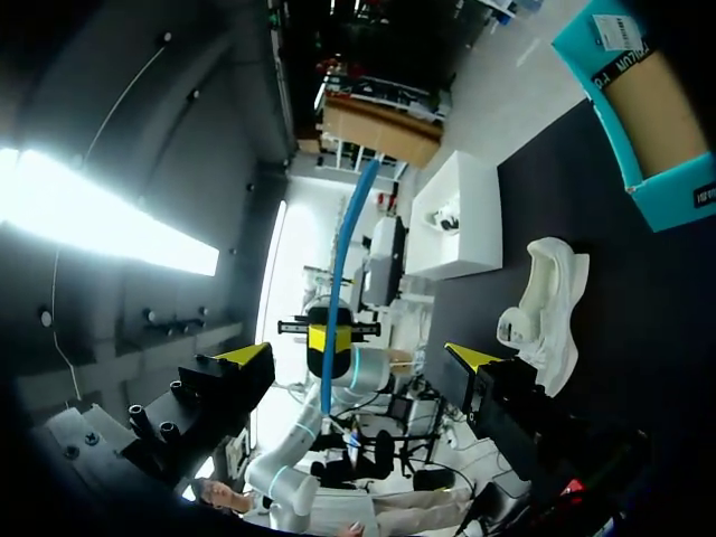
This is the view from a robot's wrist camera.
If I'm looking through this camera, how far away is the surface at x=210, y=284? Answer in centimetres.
368.3
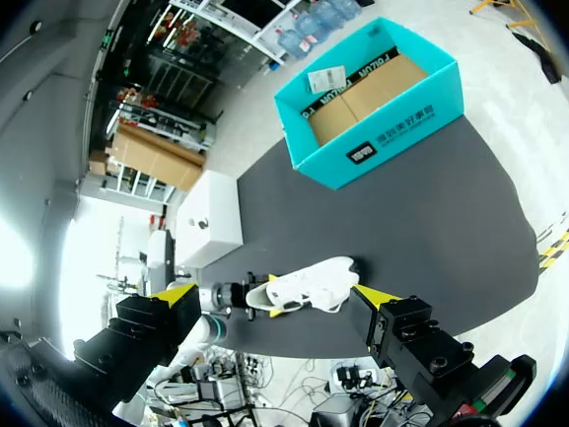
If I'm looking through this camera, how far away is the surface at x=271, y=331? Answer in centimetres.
57.0
